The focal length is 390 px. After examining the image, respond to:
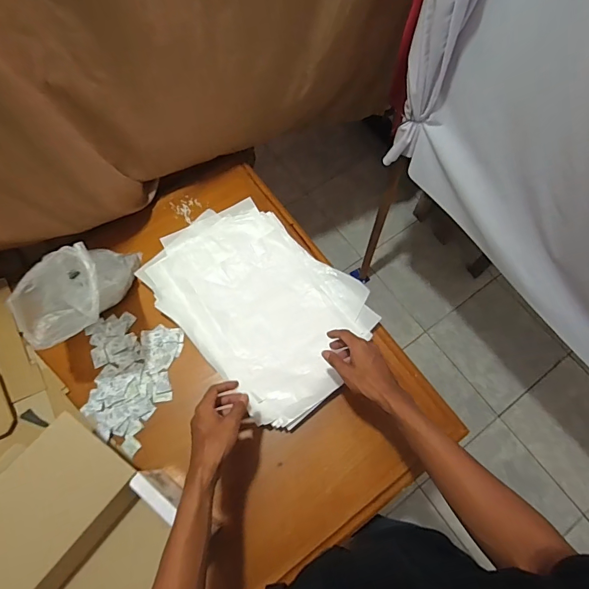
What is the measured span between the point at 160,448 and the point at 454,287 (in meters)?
1.374

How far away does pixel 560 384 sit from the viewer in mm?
1454

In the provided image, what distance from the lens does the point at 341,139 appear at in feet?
5.401

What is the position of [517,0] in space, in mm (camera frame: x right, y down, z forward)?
(338, -446, 593)

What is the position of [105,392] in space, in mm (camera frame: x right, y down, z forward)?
(-350, 181, 725)

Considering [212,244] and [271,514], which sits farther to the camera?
[212,244]

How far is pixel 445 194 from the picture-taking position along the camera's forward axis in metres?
0.899

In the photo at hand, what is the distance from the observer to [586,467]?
4.449 feet

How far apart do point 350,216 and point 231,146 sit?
934mm

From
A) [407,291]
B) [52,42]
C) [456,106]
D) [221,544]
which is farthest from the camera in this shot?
[407,291]

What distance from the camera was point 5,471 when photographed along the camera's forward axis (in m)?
0.573

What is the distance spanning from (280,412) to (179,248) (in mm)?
388

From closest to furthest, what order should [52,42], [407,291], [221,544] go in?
[52,42] < [221,544] < [407,291]

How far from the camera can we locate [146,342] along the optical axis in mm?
761

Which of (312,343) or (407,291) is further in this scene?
(407,291)

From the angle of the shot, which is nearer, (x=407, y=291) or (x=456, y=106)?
(x=456, y=106)

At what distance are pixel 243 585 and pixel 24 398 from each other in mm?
495

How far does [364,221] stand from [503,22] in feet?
3.468

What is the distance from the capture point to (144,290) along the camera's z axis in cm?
80.2

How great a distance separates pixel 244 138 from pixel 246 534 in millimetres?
788

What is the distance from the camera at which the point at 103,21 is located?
504 mm

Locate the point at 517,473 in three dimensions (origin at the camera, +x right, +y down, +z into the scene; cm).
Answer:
(77.4, 62.3, 135.8)

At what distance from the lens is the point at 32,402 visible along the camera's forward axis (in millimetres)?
701
